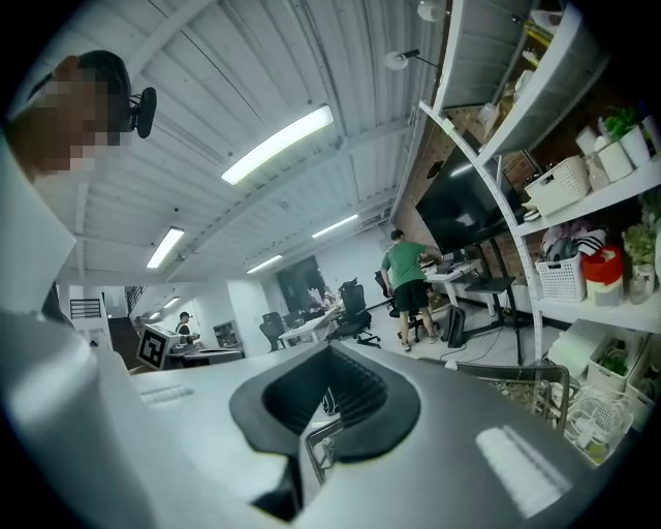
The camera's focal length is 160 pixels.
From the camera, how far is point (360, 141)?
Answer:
1.74m
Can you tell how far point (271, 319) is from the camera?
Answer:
2.47m
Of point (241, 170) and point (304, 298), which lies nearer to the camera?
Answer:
point (241, 170)
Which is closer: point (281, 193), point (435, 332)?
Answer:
point (435, 332)
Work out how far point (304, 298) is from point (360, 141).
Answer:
4.24m
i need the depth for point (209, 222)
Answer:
2.21m
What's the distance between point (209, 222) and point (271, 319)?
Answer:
1.98m
